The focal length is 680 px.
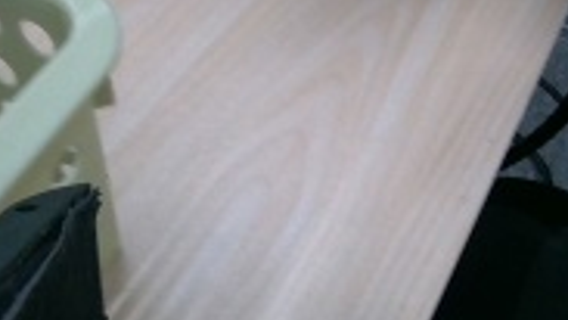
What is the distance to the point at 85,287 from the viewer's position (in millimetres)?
91

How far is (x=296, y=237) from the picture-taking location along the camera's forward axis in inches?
7.84

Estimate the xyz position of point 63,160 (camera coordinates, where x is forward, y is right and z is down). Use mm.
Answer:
(143, -46, 0)

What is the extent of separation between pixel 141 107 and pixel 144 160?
0.90 inches

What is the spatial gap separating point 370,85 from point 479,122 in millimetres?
40

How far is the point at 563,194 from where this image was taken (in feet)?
1.454

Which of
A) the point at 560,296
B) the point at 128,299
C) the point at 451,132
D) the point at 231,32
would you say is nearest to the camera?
the point at 128,299

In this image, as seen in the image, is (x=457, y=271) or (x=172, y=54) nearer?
(x=172, y=54)

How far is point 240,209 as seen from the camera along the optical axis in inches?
8.04

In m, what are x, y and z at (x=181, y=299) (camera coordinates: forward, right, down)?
(0.185, -0.028, 0.038)

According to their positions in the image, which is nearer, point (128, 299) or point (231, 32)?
point (128, 299)

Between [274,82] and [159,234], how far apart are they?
7.1 centimetres

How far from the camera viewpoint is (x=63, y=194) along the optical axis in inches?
3.77

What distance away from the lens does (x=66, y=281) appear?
8.5cm

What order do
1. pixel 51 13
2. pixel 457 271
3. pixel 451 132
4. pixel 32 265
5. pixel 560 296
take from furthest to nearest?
pixel 457 271, pixel 560 296, pixel 451 132, pixel 51 13, pixel 32 265

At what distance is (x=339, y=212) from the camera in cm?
20.5

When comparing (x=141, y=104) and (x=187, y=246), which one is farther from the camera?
(x=141, y=104)

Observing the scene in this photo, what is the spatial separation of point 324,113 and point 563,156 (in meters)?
0.865

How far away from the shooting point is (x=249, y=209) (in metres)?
0.204

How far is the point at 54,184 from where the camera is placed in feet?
0.472

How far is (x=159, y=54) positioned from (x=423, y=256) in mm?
117

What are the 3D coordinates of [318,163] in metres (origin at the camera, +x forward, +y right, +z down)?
(0.217, 0.011, 0.001)

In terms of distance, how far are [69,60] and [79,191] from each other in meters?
0.036
